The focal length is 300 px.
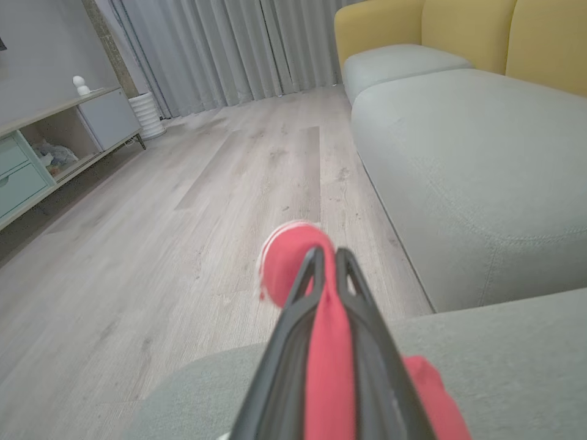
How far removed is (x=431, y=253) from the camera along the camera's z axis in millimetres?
527

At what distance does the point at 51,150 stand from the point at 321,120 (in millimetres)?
1751

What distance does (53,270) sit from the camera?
4.316 ft

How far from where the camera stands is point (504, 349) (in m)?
0.237

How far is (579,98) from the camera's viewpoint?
68.8 centimetres

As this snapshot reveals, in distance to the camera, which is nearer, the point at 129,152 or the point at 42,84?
the point at 42,84

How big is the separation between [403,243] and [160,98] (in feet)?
11.412

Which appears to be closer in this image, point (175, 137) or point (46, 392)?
point (46, 392)

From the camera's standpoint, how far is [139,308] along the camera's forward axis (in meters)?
0.994

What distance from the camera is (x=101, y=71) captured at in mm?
2701

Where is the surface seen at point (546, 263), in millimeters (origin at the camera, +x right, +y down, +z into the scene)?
(358, 61, 378)

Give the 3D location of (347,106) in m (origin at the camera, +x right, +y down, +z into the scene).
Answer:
(0.434, -0.905, 2.387)

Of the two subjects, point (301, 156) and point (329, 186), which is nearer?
point (329, 186)

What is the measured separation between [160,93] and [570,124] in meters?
3.636

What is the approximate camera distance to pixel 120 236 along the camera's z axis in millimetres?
1431

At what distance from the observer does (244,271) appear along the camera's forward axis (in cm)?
102.0

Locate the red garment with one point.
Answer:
(329, 367)

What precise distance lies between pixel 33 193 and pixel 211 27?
7.489ft
